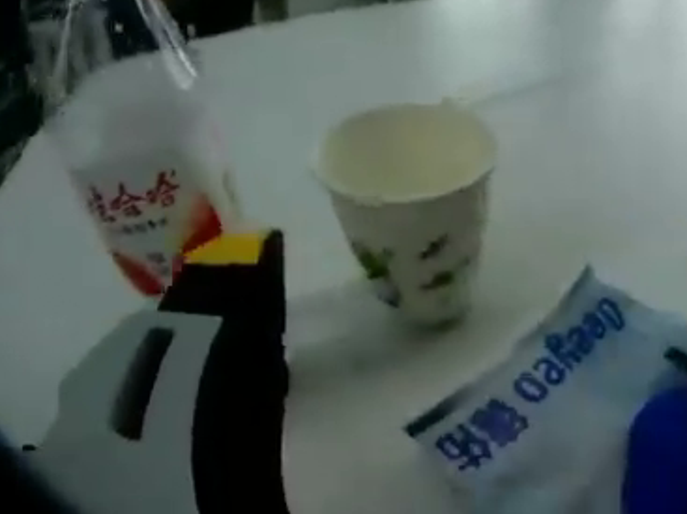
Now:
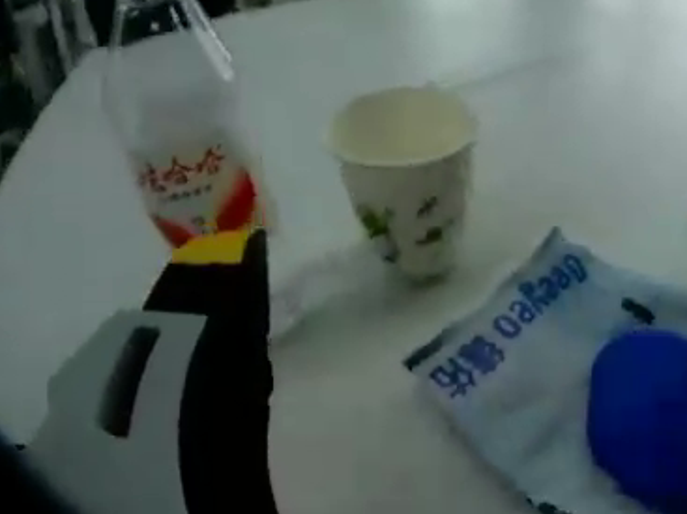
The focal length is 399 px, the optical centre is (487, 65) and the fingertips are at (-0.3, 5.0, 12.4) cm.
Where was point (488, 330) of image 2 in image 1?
[507, 393]
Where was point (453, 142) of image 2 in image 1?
[470, 170]
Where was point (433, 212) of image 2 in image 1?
[442, 253]
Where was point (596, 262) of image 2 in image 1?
[636, 306]
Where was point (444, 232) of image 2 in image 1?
[456, 274]
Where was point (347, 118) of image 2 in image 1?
[341, 139]
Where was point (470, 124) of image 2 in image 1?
[489, 144]
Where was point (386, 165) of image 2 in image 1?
[382, 201]
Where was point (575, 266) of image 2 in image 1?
[611, 312]
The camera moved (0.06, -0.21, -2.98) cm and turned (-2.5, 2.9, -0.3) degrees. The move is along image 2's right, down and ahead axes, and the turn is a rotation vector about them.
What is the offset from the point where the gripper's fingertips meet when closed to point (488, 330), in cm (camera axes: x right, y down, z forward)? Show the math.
Match in image 1: (507, 393)
Lens distortion: too large to triangulate
Depth by eye ≈ 12.8 cm
Right of the camera ≈ 0.0 cm
Down from the camera ≈ 10.2 cm
Offset = (right, down, depth) − fingertips = (0.0, 10.2, 12.8) − (-0.3, 5.0, 12.4) = (0.3, 5.2, 0.4) cm
If I closed now, would that point be between the fingertips? no
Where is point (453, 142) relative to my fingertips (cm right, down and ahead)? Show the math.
Match in image 1: (470, 170)
Lens distortion: small
Corrected for the turn = (470, 170) rotated by (2.5, -2.9, 0.3) degrees = (449, 152)
Parallax in y = 152 − 142 = 10 px
Pixels from centre = 152 − 65 = 87 px
Depth = (focal length × move down − pixels from centre × move ahead) / parallax = (399 × (-0.21) − 87 × (-2.98)) / 10 = (-83.79 − (-259.26)) / 10 = 175.47 / 10 = 17.5 cm
Right of the camera = (x − centre x) × depth / focal length = (453 − 487) × 17.5 / 399 = -1.5 cm
Down from the camera = (y − centre y) × depth / focal length = (142 − 65) × 17.5 / 399 = 3.4 cm
Offset = (right, down, depth) − fingertips = (-1.5, 3.4, 17.5) − (-0.3, 5.0, 12.4) = (-1.2, -1.6, 5.1) cm
If I closed now, would that point be between the fingertips? no
